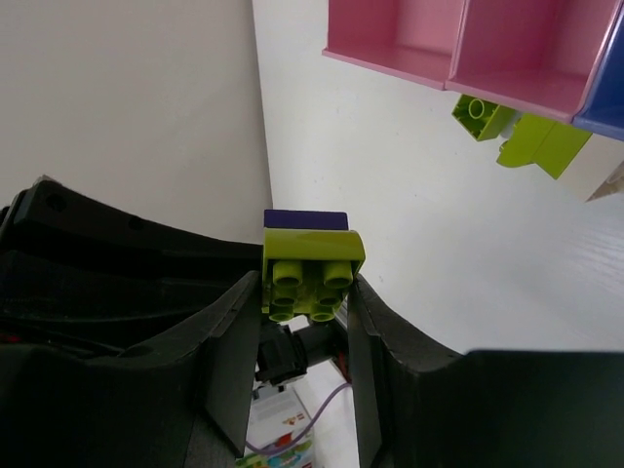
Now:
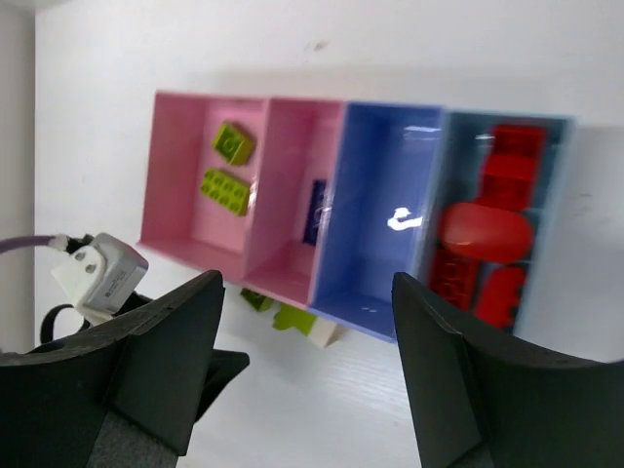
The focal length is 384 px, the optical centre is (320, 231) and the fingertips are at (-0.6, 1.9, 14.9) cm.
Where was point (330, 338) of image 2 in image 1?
[603, 186]
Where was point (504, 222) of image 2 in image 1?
out of view
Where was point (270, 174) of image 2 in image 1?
out of view
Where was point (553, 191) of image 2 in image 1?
out of view
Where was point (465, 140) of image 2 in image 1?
out of view
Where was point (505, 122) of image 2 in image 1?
out of view
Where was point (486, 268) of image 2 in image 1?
out of view
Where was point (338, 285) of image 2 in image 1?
out of view
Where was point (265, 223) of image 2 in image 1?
out of view
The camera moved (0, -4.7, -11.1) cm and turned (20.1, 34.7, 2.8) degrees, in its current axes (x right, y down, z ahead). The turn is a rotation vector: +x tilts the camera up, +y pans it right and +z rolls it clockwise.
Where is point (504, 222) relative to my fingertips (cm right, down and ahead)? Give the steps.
Same point in image 1: out of view, so can't triangulate
Depth ≈ 26.5 cm
Right of the camera = (x − centre x) × depth / focal length = (504 − 320) × 26.5 / 384 = 12.7 cm
Down from the camera = (y − centre y) × depth / focal length = (222 − 231) × 26.5 / 384 = -0.6 cm
Offset = (right, down, depth) − fingertips = (12.7, -0.6, 26.5) − (-0.6, 1.9, 14.9) = (13.3, -2.5, 11.6) cm
Between the fingers? no
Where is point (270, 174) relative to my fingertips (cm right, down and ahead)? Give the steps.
Same point in image 1: out of view, so can't triangulate
Depth ≈ 34.2 cm
Right of the camera = (x − centre x) × depth / focal length = (270 − 320) × 34.2 / 384 = -4.5 cm
Down from the camera = (y − centre y) × depth / focal length = (174 − 231) × 34.2 / 384 = -5.1 cm
Offset = (right, down, depth) − fingertips = (-4.5, -5.1, 34.2) − (-0.6, 1.9, 14.9) = (-3.9, -7.0, 19.3) cm
Between the fingers? no
